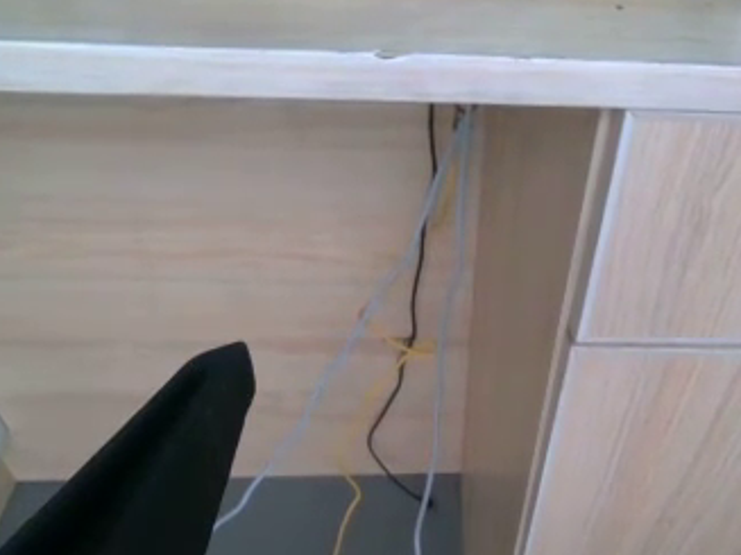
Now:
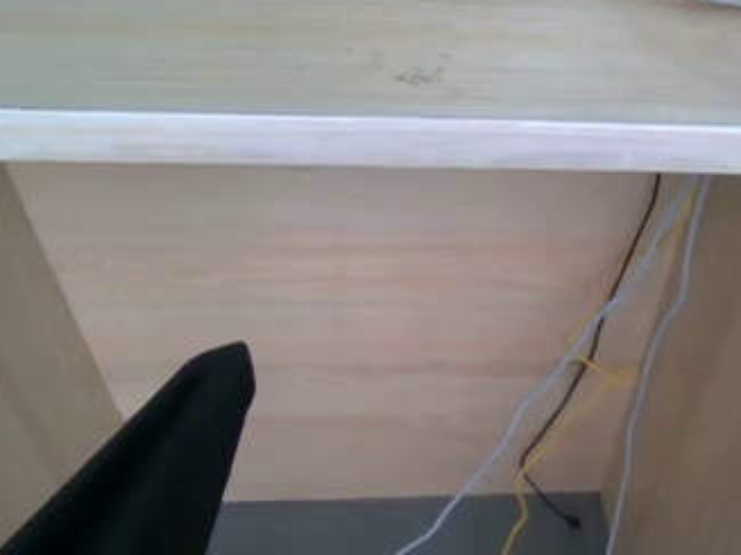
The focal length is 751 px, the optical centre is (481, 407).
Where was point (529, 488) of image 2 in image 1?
[374, 469]
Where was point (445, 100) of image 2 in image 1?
out of view
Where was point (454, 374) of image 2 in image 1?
[278, 351]
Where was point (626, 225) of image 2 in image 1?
[413, 198]
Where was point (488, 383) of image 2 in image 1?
[316, 361]
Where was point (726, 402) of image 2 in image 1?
[485, 373]
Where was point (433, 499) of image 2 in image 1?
[290, 479]
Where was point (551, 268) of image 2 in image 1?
[349, 242]
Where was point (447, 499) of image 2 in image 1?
[303, 479]
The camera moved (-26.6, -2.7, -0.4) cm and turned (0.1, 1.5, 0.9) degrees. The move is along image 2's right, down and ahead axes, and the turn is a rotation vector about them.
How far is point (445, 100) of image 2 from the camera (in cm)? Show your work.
Same point in image 1: out of view, so can't triangulate
Depth ≈ 25.9 cm
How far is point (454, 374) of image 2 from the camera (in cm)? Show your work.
Same point in image 1: (278, 351)
Lens distortion: small
Corrected for the turn = (278, 351) rotated by (-0.1, -1.5, -0.9) degrees = (256, 355)
Shift in x = 256 − 454 = -198 px
Pixels from centre = 256 − 481 = -225 px
Depth = (focal length × move right − pixels from centre × move ahead) / shift = (751 × (-26.6) − (-225) × (-0.4)) / (-198) = (-19976.6 − 90) / (-198) = -20066.6 / (-198) = 101.3 cm
